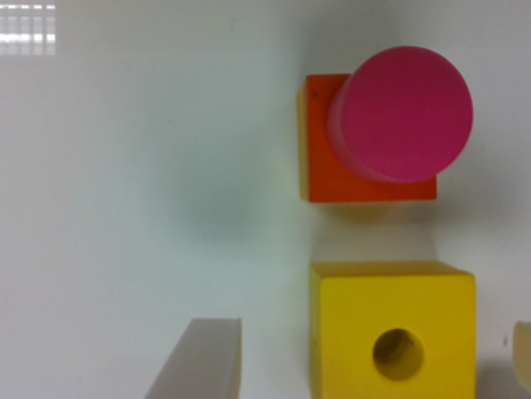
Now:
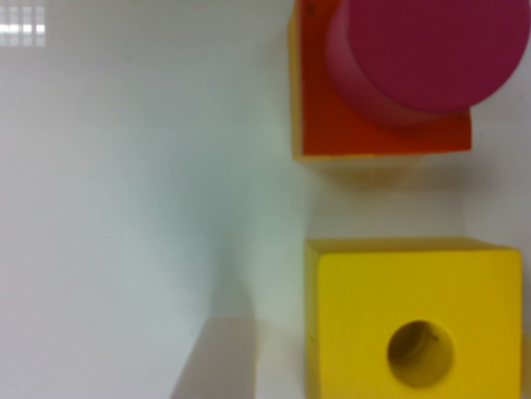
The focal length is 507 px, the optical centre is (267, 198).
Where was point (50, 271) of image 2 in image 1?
[107, 287]
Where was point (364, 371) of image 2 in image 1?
[355, 367]
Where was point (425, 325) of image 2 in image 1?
[403, 332]
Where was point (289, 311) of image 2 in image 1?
[297, 320]
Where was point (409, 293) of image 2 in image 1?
[389, 307]
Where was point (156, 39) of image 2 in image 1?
[193, 104]
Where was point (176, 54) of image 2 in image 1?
[209, 116]
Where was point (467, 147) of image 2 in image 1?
[433, 197]
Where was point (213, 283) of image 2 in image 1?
[236, 297]
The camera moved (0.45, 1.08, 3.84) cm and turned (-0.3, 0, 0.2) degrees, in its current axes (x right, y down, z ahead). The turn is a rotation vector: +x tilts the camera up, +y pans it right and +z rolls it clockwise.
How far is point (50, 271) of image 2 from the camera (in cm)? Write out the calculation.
Match in image 1: (107, 287)
Lens distortion: small
Corrected for the turn = (107, 287) rotated by (0.3, 0, -0.2) degrees = (107, 285)
Parallax in x = 107 − 50 = 57 px
Pixels from centre = 107 − 267 = -160 px
Depth = (focal length × move right − pixels from centre × move ahead) ÷ parallax = (507 × 0.45 − (-160) × 3.84) ÷ 57 = (228.15 − (-614.4)) ÷ 57 = 842.55 ÷ 57 = 14.8 cm
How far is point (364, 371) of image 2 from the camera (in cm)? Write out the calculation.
Match in image 1: (355, 367)
Lens distortion: small
Corrected for the turn = (355, 367) rotated by (0.3, 0, -0.2) degrees = (355, 364)
Parallax in x = 355 − 364 = -9 px, too small to triangulate
Estimated depth ≈ 12.4 cm
